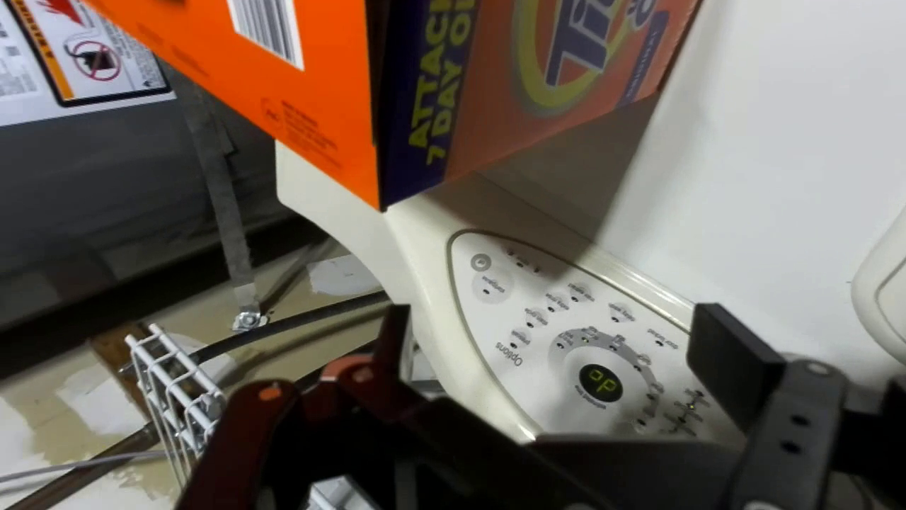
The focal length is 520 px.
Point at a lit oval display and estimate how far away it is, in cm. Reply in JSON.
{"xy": [600, 382], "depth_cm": 39.3}
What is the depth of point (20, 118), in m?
0.532
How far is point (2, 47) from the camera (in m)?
0.496
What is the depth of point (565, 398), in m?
0.389
